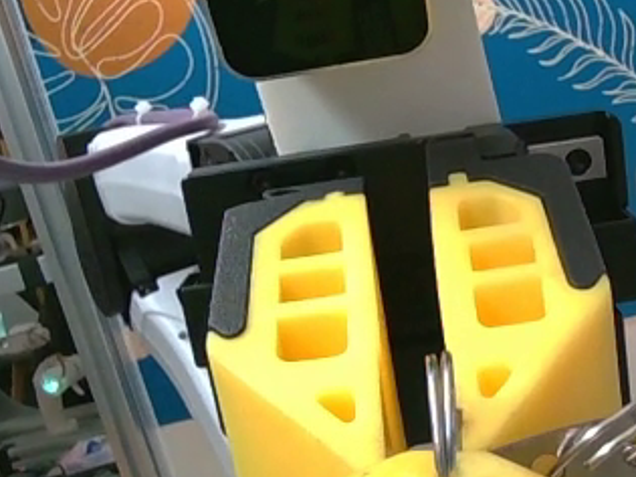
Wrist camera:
Of point (87, 429) and point (398, 310), the one sitting further away is point (87, 429).
Point (384, 411) is at a depth of 10.6 cm.
Along the camera's viewing axis, point (525, 154) is 14.7 cm out.
Relative to the camera, point (289, 146) sits at a depth of 17.9 cm.
The z-distance from the camera to point (97, 300) is 52.9 cm.
The camera is separated from point (45, 447) by 120.5 cm.
The Euclidean distance from point (289, 146) to point (45, 447) measures 113.6 cm.
